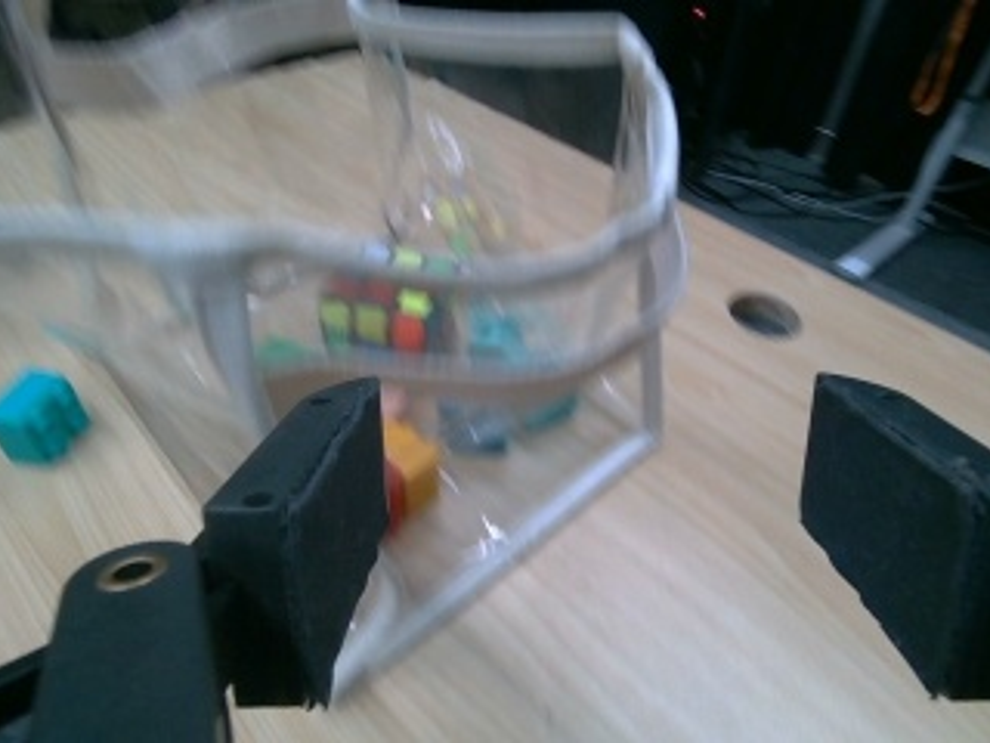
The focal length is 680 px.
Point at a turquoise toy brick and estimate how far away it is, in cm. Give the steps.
Pixel: (35, 419)
Edges: (12, 388), (64, 449)
Apparent span = √((64 - 12)² + (449 - 388)²) = 80 px
Real span ≈ 3.5 cm
Depth = focal length × real span / apparent span = 680 × 3.5 / 80 = 29.8 cm
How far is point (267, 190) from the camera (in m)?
0.516
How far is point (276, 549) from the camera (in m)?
0.065
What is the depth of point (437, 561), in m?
0.296
